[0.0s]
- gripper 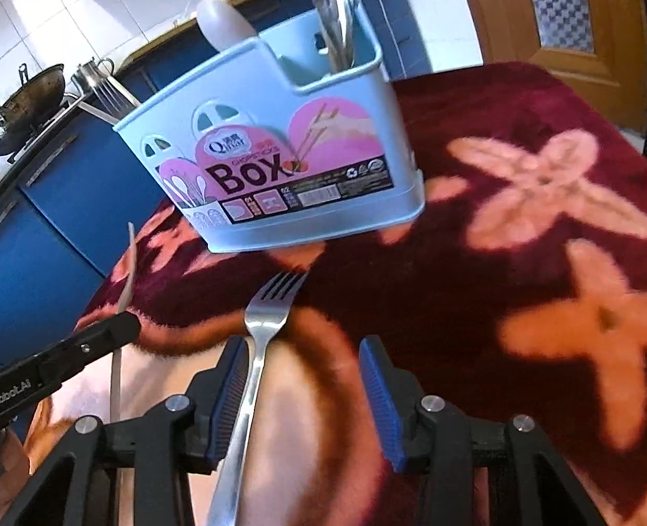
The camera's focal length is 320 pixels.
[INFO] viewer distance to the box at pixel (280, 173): 18.9cm
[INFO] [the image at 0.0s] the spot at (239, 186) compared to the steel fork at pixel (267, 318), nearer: the steel fork at pixel (267, 318)
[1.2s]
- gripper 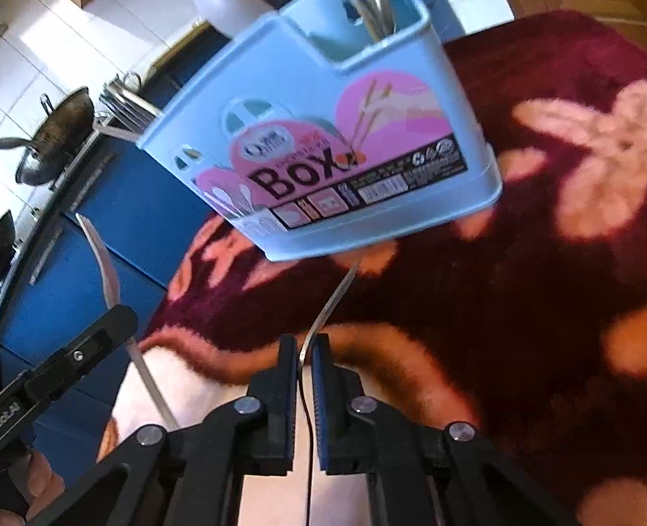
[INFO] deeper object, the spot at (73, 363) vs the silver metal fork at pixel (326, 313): the silver metal fork at pixel (326, 313)
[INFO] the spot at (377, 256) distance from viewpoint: 18.8cm
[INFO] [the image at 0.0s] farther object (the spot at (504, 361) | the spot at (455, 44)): the spot at (455, 44)
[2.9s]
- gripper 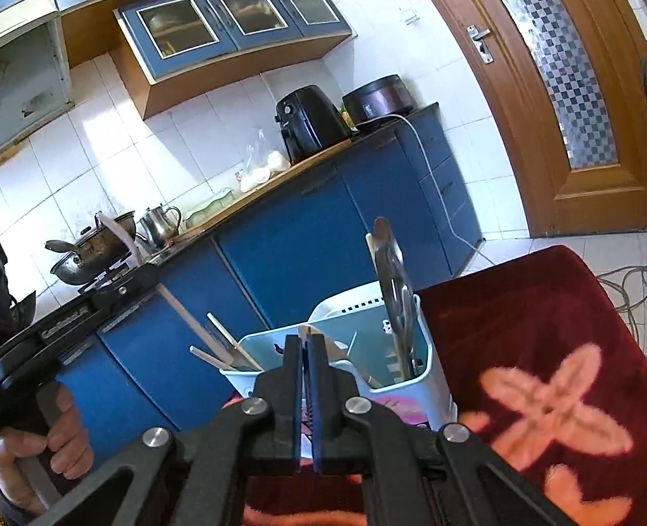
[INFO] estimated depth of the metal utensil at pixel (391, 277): 23.6cm
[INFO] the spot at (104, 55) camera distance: 92.8cm
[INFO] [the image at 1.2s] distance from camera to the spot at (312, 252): 22.7cm
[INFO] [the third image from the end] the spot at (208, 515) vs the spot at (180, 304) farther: the spot at (180, 304)
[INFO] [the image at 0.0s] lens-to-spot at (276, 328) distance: 16.1cm
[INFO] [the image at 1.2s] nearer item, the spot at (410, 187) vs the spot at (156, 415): the spot at (410, 187)
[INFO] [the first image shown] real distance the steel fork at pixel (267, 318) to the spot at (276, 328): 0.8cm
